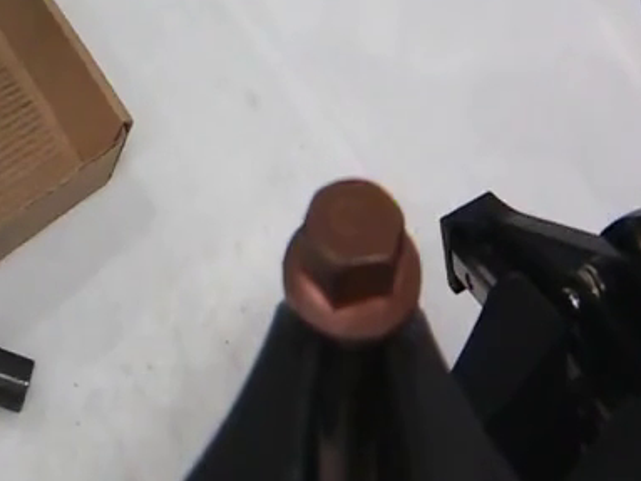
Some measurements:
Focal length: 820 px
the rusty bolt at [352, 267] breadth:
1.7 centimetres
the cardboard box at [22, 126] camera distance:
38.2 centimetres
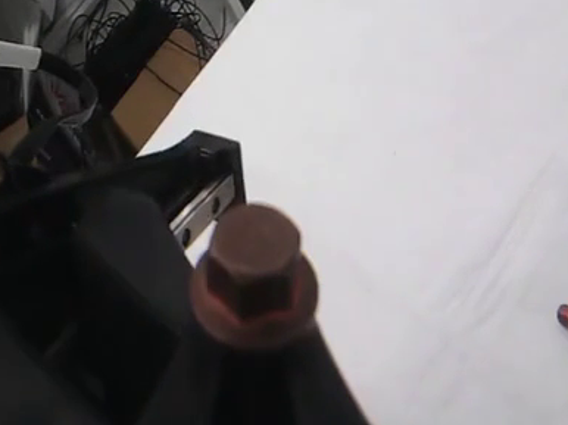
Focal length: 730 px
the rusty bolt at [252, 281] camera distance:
8.6 centimetres
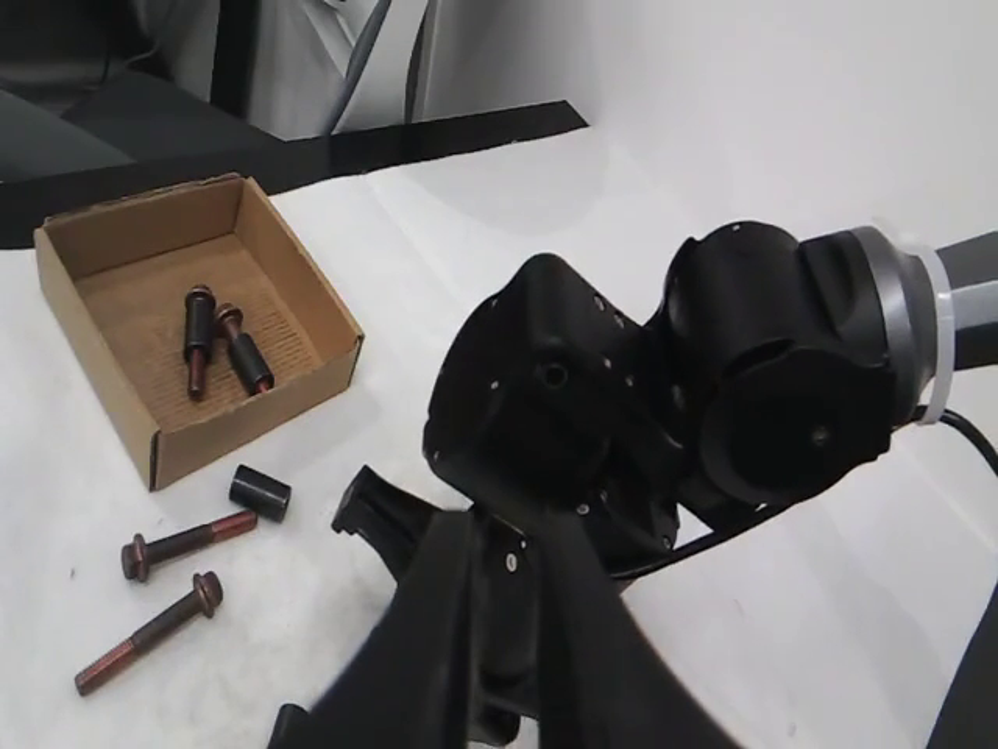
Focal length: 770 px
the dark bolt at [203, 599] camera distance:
36.2 centimetres
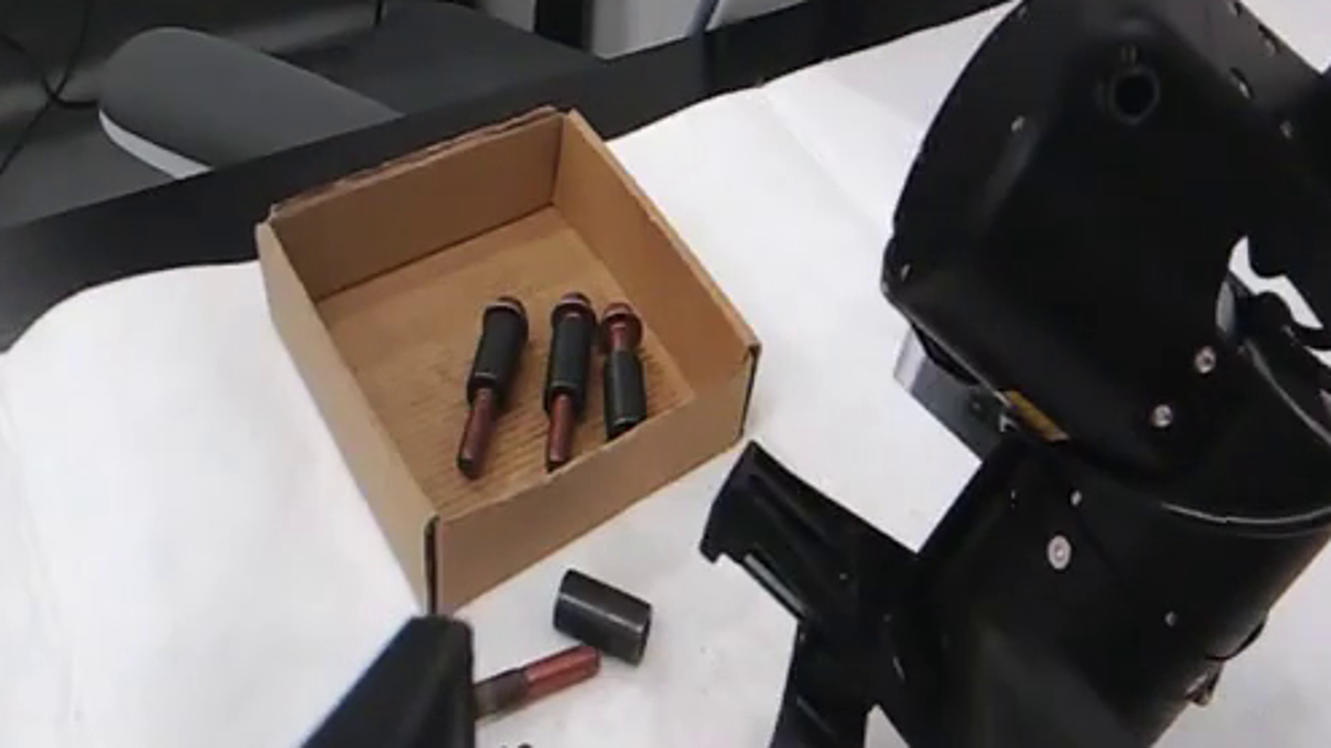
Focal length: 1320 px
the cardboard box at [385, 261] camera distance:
53.3 centimetres
